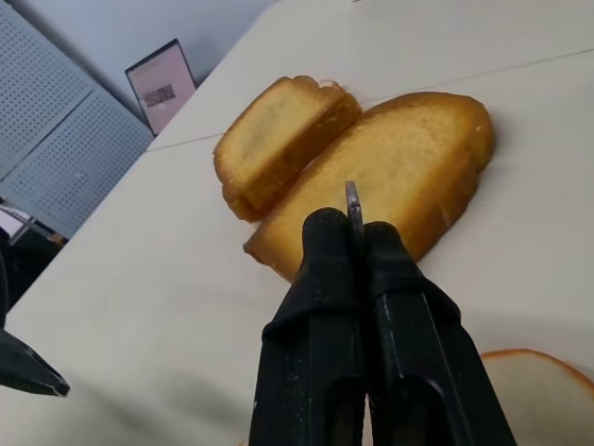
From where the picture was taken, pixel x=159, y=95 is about 42.1 inches away.
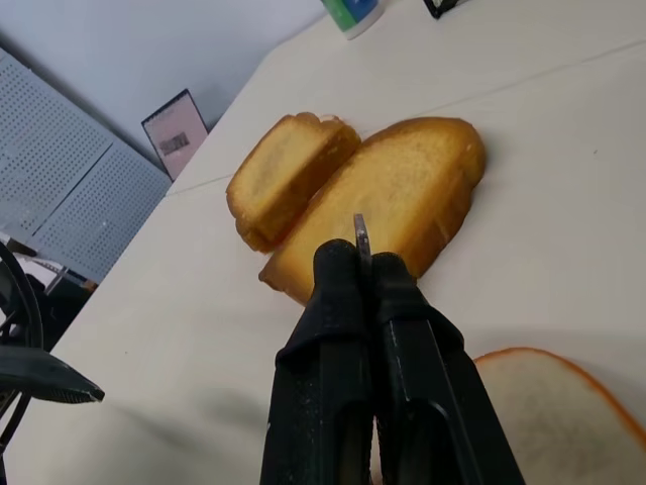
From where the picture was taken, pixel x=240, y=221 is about 12.0 inches away.
